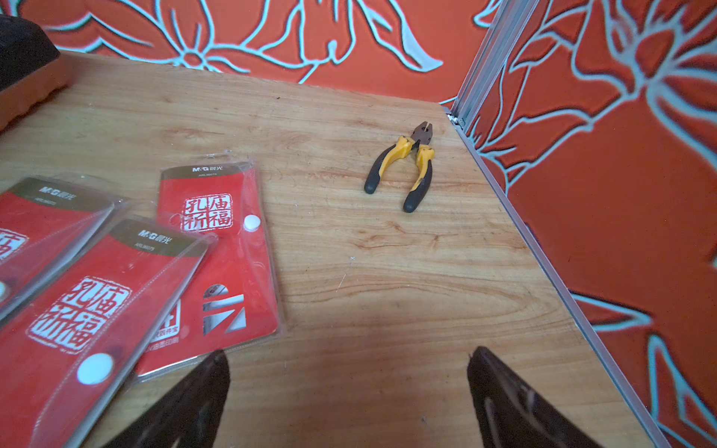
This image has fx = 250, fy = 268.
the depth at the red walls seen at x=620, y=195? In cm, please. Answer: Maybe 24.0 cm.
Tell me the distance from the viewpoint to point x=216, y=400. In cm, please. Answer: About 8.8 cm from the camera.
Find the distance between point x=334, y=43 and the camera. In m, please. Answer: About 0.409 m.
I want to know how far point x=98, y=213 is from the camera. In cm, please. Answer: Looks like 19.3 cm.
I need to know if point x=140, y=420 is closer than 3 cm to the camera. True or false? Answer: false
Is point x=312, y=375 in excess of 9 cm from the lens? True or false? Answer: true
